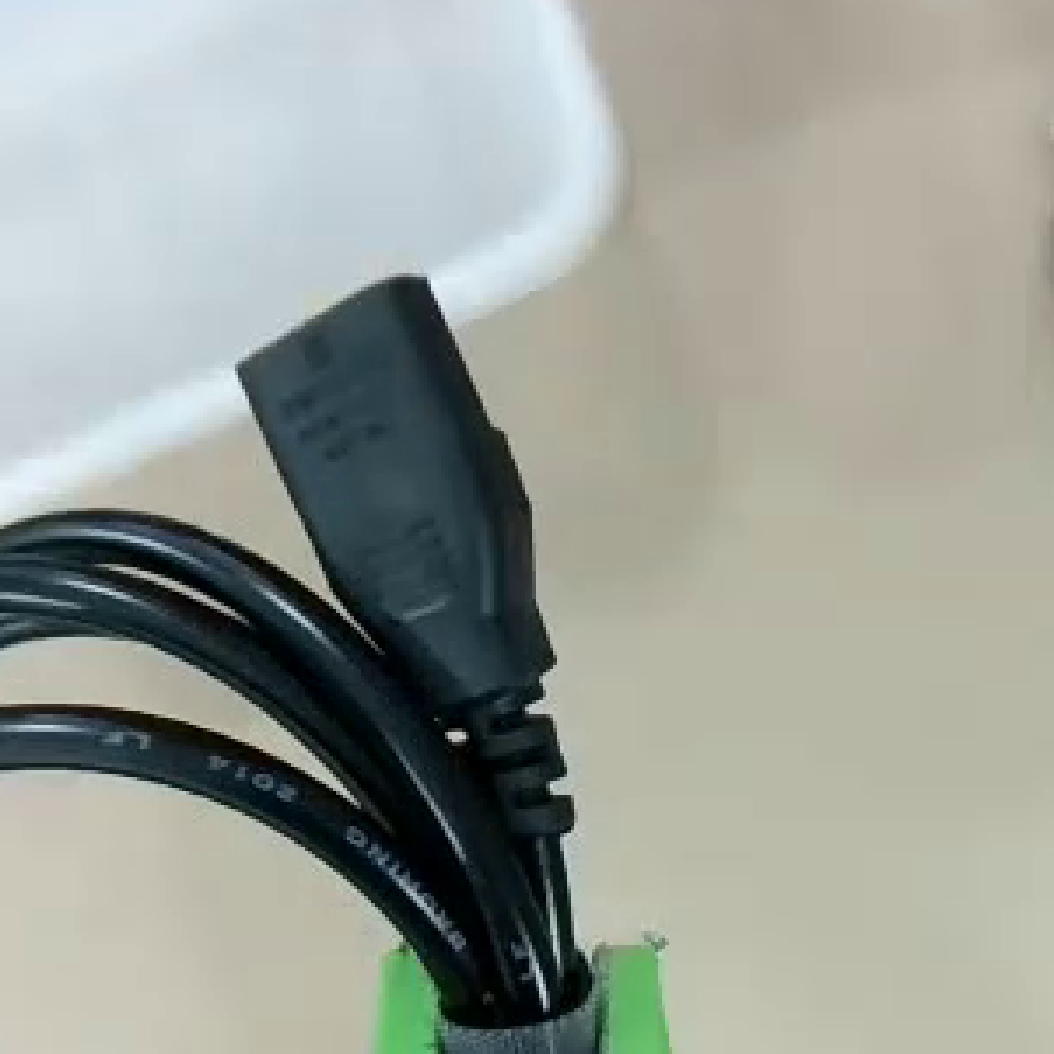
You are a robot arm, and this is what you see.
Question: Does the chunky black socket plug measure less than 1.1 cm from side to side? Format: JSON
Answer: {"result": false}

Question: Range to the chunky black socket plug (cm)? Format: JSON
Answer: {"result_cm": 12.0}

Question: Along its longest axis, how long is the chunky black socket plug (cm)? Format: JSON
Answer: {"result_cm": 4.2}

